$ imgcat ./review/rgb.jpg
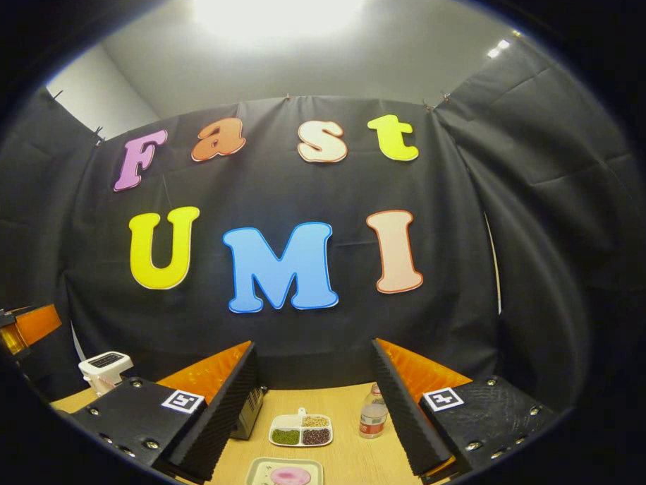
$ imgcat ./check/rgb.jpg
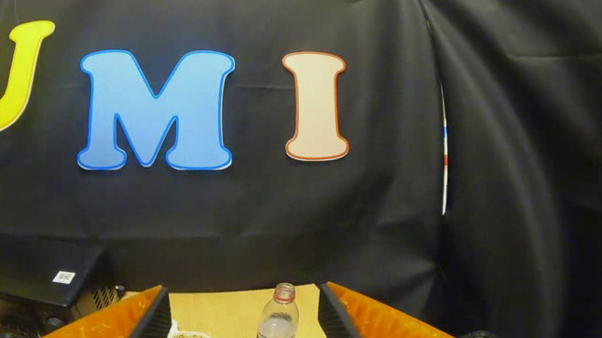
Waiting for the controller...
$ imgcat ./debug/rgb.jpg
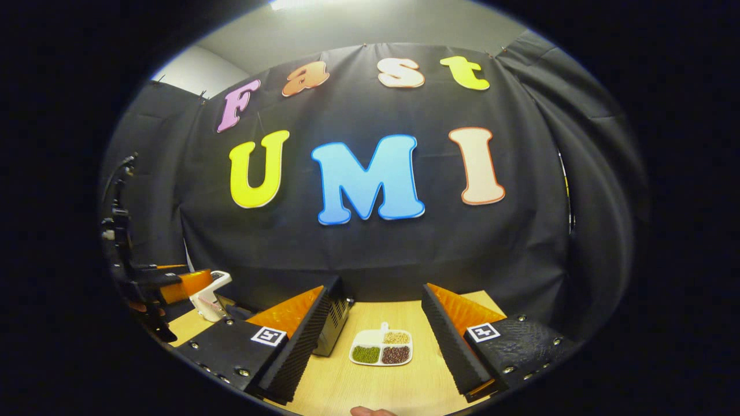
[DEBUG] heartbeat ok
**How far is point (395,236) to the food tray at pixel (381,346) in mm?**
373mm

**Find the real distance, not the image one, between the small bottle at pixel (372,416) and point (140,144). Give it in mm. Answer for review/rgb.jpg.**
1364mm

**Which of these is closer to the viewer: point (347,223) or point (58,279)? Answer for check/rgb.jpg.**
point (58,279)

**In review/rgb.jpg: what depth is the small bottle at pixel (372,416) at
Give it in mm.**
326mm

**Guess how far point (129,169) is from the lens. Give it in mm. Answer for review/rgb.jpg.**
639mm

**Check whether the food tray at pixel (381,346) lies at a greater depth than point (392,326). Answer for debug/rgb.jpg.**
no

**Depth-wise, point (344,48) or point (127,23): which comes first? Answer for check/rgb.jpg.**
point (127,23)

